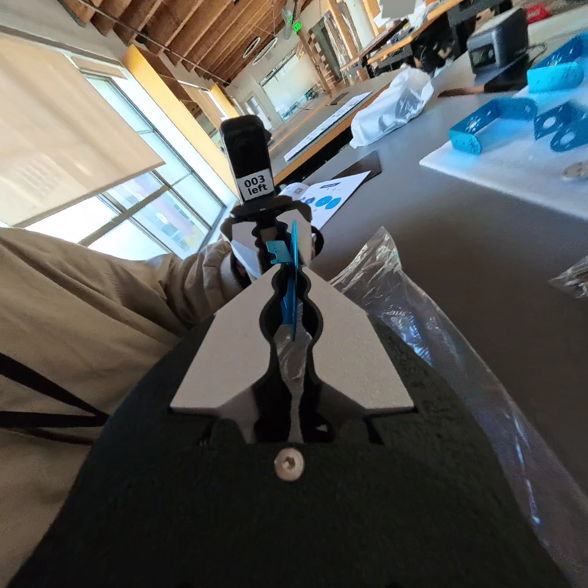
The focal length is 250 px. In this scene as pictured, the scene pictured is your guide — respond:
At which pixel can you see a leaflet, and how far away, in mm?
(328, 197), 510 mm

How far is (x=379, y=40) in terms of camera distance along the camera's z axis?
2.89m

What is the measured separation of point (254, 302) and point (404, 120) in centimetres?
59.1

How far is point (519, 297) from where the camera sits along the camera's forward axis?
0.17 meters

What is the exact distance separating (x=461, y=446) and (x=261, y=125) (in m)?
0.28

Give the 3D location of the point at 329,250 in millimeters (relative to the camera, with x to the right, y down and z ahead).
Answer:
(52, -64, 365)

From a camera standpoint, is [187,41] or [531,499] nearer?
[531,499]

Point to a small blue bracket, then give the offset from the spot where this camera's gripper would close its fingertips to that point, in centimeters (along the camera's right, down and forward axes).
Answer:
[279,252], offset (-0.8, -1.0, 0.0)

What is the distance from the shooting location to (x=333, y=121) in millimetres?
1088

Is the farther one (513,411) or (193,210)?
(193,210)

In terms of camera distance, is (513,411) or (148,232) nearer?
(513,411)

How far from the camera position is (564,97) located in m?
0.26

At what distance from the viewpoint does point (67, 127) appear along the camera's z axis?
2295 millimetres

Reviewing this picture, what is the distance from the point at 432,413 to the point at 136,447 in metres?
0.07

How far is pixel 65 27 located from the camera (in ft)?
9.50

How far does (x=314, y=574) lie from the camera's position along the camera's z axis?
0.04 m

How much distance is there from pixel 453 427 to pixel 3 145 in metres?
2.92

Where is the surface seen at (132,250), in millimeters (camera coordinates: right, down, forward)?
(-1667, -444, 2546)

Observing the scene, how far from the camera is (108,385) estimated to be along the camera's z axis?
0.30 meters

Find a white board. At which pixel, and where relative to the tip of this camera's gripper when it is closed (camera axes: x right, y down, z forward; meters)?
(509, 172), offset (0.211, -0.104, 0.089)
